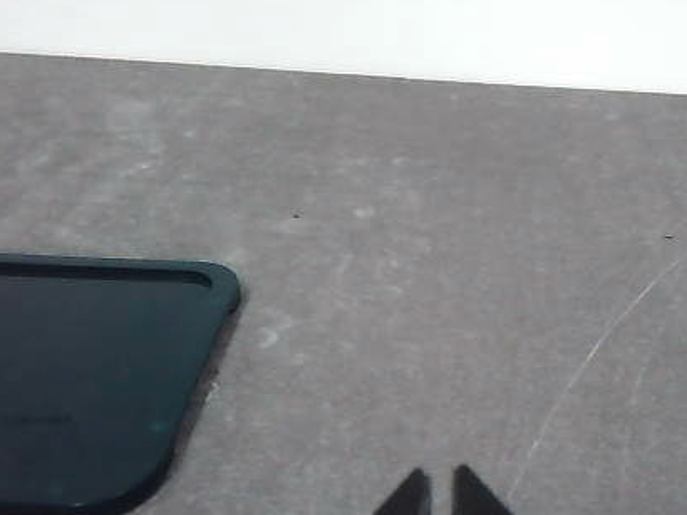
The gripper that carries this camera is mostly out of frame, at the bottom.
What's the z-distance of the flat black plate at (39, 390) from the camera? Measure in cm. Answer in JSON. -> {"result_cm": 30.4}
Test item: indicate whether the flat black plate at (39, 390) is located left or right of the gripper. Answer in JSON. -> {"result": "left"}
